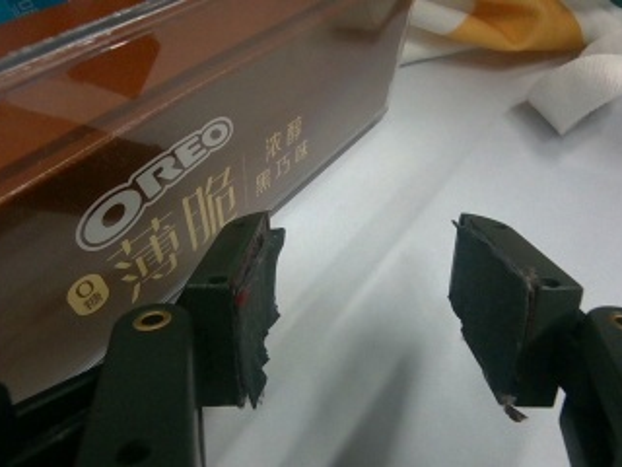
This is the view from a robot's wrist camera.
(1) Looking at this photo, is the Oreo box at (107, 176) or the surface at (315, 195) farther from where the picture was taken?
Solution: the surface at (315, 195)
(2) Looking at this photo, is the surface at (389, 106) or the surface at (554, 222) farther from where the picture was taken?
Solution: the surface at (389, 106)
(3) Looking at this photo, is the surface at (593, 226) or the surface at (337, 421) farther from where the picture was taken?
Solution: the surface at (593, 226)
